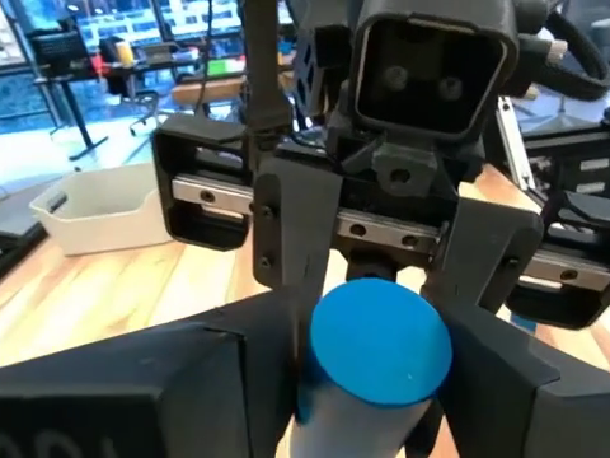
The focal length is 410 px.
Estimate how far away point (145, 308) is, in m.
0.452
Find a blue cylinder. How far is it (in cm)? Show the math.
Position in the image: (380, 356)
Endpoints: (306, 363), (437, 387)
Apparent size = √((437 - 306)² + (387 - 363)²) = 133 px
Actual size ≈ 2.5 cm
Depth = focal length · actual size / apparent size = 410 · 2.5 / 133 = 7.7 cm
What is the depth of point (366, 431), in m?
0.081
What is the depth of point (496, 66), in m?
0.122
